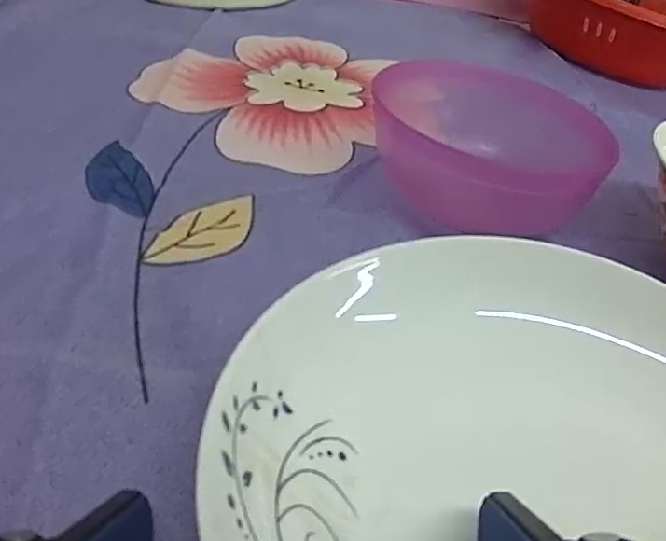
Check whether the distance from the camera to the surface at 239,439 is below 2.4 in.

no

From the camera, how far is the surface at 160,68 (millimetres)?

363 mm

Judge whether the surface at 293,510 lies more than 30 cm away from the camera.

no

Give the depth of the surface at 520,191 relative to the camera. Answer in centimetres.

23.7 cm

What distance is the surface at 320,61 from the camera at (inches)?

15.6 in

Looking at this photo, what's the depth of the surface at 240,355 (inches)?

6.1 in

